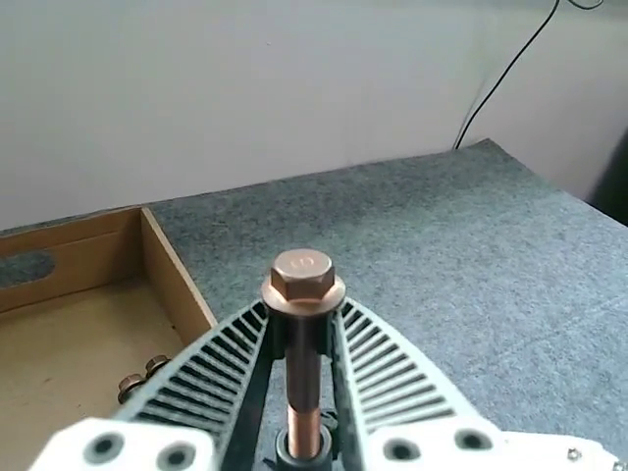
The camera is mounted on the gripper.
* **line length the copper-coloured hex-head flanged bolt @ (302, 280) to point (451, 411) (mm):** 41
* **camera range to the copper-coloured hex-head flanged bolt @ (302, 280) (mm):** 101
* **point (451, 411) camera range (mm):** 76
